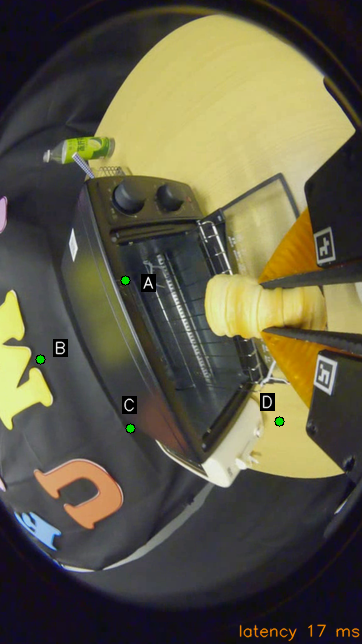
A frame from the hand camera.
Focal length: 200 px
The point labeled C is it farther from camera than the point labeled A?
Yes.
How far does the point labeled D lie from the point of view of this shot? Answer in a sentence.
Looking through the camera, the point labeled D is about 0.296 m away.
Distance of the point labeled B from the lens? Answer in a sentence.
The depth of the point labeled B is 0.404 m.
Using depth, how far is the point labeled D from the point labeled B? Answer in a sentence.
Going straight from the point labeled D to the point labeled B covers 0.657 m.
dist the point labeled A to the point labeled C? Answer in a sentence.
The real-world distance between the point labeled A and the point labeled C is approximately 0.520 m.
